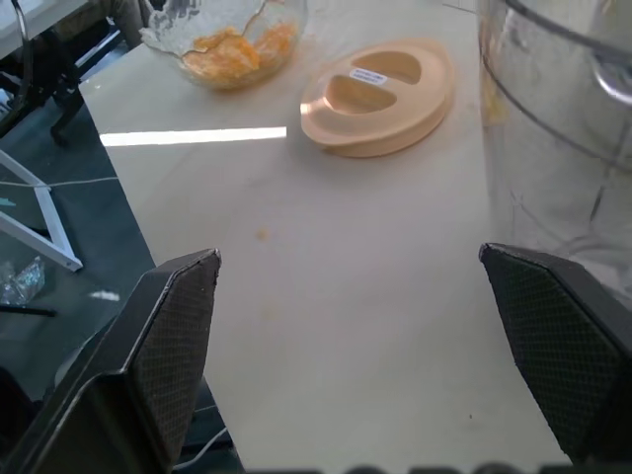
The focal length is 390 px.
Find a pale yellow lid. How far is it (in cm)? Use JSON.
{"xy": [378, 99], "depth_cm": 31.7}
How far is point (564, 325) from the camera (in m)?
0.068
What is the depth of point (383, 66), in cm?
34.8
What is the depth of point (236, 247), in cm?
29.4
